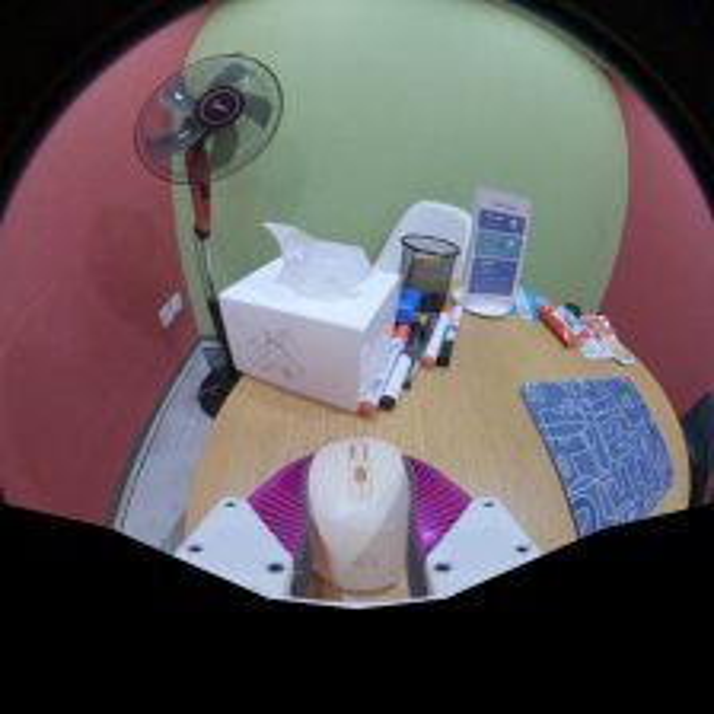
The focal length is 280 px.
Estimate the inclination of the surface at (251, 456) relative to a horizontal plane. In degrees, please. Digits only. 0
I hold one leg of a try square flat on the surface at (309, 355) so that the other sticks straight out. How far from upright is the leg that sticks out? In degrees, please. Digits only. 89
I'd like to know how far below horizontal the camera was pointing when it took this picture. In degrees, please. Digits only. 39
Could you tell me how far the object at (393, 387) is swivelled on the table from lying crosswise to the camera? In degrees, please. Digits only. 68
